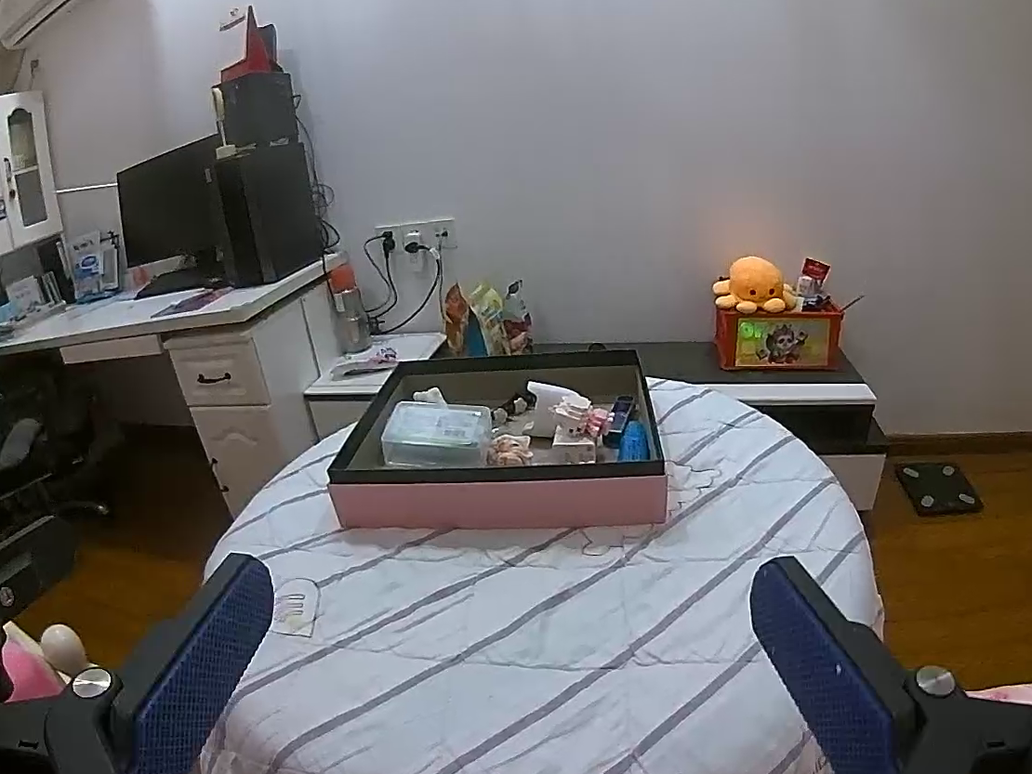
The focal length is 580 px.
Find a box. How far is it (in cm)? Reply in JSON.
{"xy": [371, 493], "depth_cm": 47.3}
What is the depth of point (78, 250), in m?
1.916
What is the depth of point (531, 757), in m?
0.274
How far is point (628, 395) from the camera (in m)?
0.649
